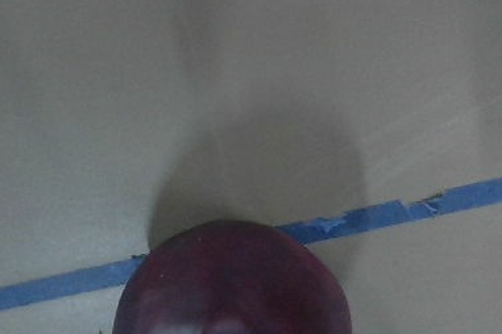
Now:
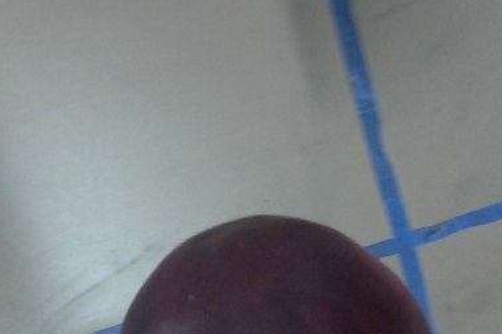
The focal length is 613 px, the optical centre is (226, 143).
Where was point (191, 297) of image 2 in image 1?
moved
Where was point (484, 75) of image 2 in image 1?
out of view
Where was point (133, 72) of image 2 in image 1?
out of view
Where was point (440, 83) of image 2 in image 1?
out of view
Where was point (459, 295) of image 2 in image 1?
out of view
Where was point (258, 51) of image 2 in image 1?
out of view
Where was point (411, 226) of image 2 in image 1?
out of view
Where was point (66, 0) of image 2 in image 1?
out of view
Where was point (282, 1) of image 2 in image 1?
out of view
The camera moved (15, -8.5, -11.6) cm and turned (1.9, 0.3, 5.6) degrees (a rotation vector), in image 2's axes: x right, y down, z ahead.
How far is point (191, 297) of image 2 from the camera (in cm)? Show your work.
In image 1: it moved, so can't triangulate
Depth by eye ≈ 13.8 cm
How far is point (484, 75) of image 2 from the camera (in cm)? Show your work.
In image 1: out of view, so can't triangulate
Depth by eye ≈ 29.9 cm
